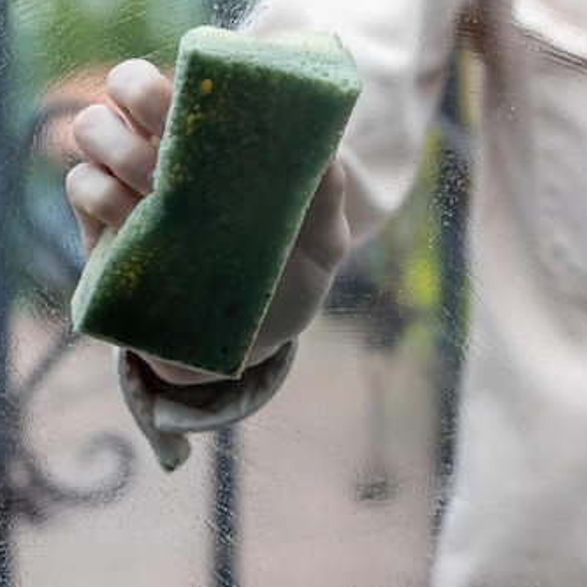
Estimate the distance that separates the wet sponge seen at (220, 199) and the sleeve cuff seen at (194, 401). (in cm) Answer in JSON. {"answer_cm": 12.4}
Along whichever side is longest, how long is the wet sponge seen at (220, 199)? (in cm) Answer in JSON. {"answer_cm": 12.1}
